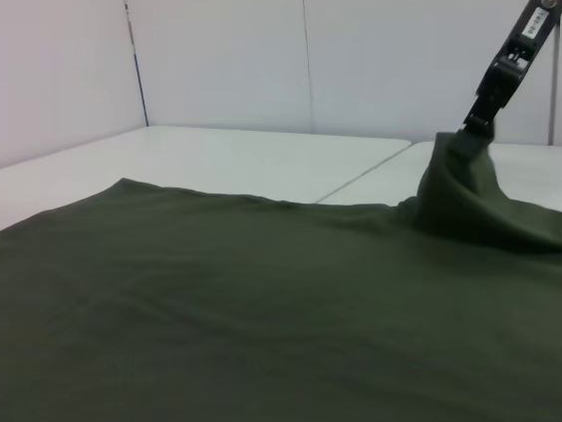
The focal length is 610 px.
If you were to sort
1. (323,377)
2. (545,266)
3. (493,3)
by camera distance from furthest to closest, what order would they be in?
(493,3) > (545,266) > (323,377)

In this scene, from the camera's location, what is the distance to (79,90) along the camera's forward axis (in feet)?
3.517

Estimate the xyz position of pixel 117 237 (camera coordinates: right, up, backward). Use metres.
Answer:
(-0.168, -0.028, -0.627)

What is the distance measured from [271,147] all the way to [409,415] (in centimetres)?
66.6

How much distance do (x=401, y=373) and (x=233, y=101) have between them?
2.604 feet

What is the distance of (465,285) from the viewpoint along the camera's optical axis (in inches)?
18.21

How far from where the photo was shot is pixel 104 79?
3.642ft

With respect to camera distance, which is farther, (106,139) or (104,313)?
(106,139)

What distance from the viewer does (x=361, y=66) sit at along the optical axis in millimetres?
939

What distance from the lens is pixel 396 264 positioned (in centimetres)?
50.9

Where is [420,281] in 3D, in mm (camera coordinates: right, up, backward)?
(110, -56, -478)

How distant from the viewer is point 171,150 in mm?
991

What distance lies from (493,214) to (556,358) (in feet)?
0.580

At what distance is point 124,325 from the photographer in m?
0.456

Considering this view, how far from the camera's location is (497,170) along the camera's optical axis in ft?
2.456

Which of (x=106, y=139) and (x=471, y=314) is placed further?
(x=106, y=139)

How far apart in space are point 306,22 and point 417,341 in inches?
26.85

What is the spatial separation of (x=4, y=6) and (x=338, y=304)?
30.91 inches

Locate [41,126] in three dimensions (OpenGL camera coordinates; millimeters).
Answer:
(-399, 141, -1026)

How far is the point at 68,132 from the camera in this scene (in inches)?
42.00

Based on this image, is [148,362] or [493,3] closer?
[148,362]

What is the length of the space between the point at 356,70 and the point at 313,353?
25.16 inches

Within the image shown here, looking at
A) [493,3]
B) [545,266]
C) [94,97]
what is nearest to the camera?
[545,266]
